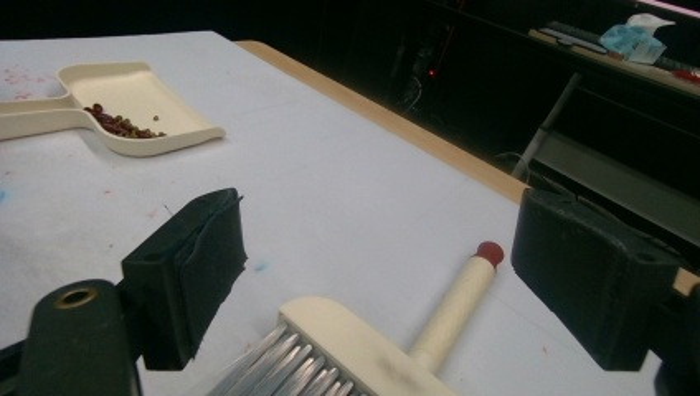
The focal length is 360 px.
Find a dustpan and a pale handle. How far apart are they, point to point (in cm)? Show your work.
Dustpan: at (119, 86), depth ≈ 41.2 cm
Pale handle: at (431, 348), depth ≈ 21.2 cm
Gap across the image ≈ 38.3 cm
Depth gap = 41.2 - 21.2 = 20.0 cm
Distance = √(gap across the image² + depth gap²) = √(38.3² + 20.0²) = 43.2 cm
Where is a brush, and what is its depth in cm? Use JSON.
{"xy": [324, 355], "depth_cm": 19.4}
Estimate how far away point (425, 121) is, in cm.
202.5
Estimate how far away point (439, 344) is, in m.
0.22
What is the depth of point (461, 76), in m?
1.78
